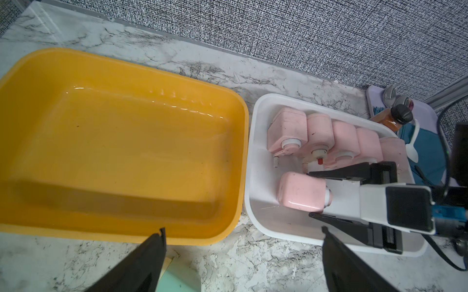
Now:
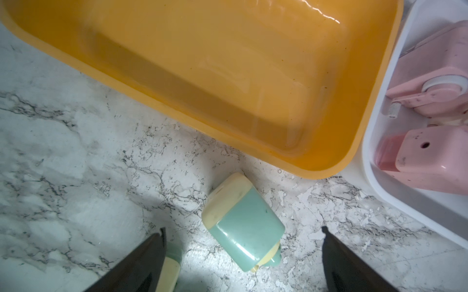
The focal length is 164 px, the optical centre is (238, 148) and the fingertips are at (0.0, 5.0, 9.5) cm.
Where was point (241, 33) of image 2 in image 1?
[156, 144]
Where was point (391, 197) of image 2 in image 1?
[276, 233]
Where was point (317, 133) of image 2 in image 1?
[228, 196]
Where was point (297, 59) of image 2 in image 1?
[201, 148]
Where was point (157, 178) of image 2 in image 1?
out of view
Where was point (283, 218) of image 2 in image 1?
[219, 279]
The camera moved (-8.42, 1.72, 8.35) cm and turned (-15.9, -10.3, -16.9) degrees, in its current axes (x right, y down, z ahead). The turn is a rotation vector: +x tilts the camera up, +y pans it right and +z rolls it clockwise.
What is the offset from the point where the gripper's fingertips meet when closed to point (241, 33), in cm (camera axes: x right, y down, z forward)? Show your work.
In image 1: (156, 144)
Lens distortion: small, but non-square pixels can throw off triangulation
Depth ≈ 22.4 cm
Right of the camera ≈ 0.4 cm
Down from the camera ≈ -14.8 cm
From the fingertips = (right, down, depth) - fingertips = (0.4, -14.8, 22.4) - (0.0, 5.0, 9.5) = (0.4, -19.8, 12.9) cm
Between the fingers? no
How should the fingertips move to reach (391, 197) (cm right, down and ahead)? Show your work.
In image 1: (276, 233)
Lens distortion: small
With the camera's turn undone = (276, 233) rotated by (15.9, 10.3, 16.9) degrees = (284, 195)
Shift in x = 284 - 391 = -107 px
Pixels from centre = 284 - 238 = 46 px
Depth = (focal length * move right - pixels from centre * move ahead) / shift = (164 * (-8.42) - 46 * 8.35) / (-107) = (-1380.88 - 384.1) / (-107) = -1764.98 / (-107) = 16.5 cm
Right of the camera ≈ 15.4 cm
Down from the camera ≈ 4.6 cm
From the fingertips = (right, down, depth) - fingertips = (15.4, 4.6, 16.5) - (0.0, 5.0, 9.5) = (15.4, -0.4, 7.0) cm
Between the fingers? no
